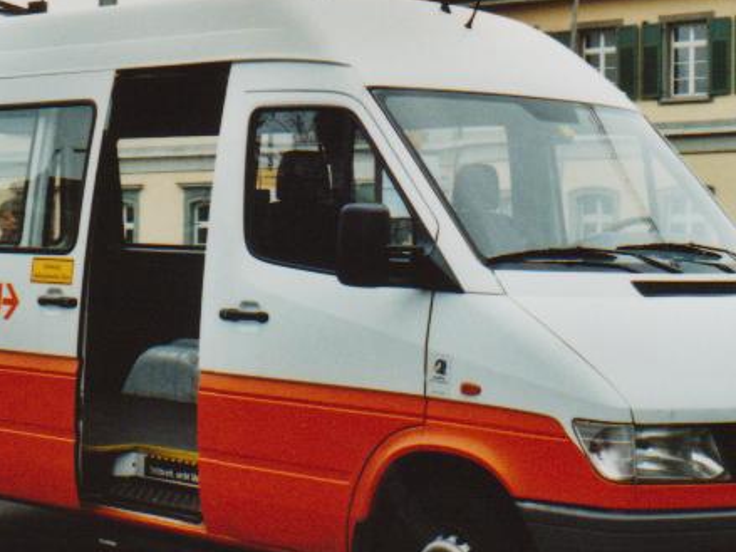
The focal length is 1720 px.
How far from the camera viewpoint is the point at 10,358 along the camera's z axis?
7.40 meters

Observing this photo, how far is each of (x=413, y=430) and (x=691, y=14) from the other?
27.1 meters

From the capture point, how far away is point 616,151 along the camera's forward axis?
255 inches

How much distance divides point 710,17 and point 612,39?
2598 millimetres

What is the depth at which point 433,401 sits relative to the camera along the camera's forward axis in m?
5.65

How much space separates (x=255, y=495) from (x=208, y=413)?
39cm

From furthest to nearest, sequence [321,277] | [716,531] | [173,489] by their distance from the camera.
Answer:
[173,489] → [321,277] → [716,531]

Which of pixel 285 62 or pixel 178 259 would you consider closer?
pixel 285 62

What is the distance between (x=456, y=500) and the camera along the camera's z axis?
18.4 ft

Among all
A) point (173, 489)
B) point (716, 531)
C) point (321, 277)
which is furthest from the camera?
point (173, 489)

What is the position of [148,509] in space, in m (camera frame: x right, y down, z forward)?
(-0.89, 0.94, 6.99)

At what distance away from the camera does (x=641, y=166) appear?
21.1 ft

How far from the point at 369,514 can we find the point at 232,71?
188cm

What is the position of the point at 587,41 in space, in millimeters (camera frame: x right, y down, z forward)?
(4283, -4577, 33533)

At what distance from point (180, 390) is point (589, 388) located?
275cm

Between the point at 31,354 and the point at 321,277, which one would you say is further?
the point at 31,354

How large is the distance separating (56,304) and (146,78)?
1.02m

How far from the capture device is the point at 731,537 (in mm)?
5203

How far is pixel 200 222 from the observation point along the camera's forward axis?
22.0ft

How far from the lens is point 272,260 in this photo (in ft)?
20.7

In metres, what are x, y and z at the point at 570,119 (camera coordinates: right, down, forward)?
(0.77, -0.59, 6.55)

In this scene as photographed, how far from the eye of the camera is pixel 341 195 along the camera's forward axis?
6.17 meters
